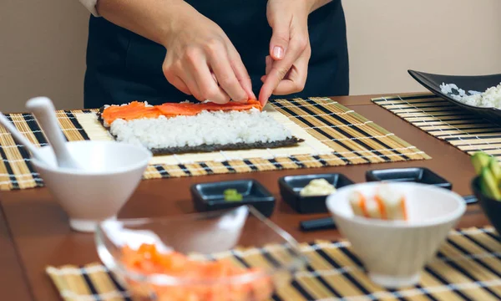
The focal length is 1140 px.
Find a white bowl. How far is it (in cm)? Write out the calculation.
Location: (398, 237)
Edge pixels: (348, 239), (463, 212)
Apparent span = √((463 − 348)² + (239 − 212)²) = 118 px
Physical span ≈ 8.4 cm
Depth = focal length × physical span ÷ apparent span = 1140 × 8.4 ÷ 118 = 81.2 cm
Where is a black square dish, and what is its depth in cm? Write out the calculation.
Location: (242, 186)
Edge pixels: (191, 194), (274, 198)
Apparent span = √((274 − 191)² + (198 − 194)²) = 83 px
Physical span ≈ 6.9 cm
Depth = focal length × physical span ÷ apparent span = 1140 × 6.9 ÷ 83 = 94.8 cm
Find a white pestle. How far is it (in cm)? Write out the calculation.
Location: (52, 130)
Edge pixels: (35, 97), (70, 167)
Apparent span = √((70 − 35)² + (167 − 97)²) = 78 px
Physical span ≈ 6.1 cm
Depth = focal length × physical span ÷ apparent span = 1140 × 6.1 ÷ 78 = 89.2 cm
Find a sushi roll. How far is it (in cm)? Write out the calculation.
Location: (195, 127)
Edge pixels: (98, 120), (302, 140)
Apparent span = √((302 − 98)² + (140 − 120)²) = 205 px
Physical span ≈ 20.6 cm
Depth = focal length × physical span ÷ apparent span = 1140 × 20.6 ÷ 205 = 114.6 cm
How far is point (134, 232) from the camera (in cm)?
82.1
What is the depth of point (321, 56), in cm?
150.6
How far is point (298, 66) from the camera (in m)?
1.305
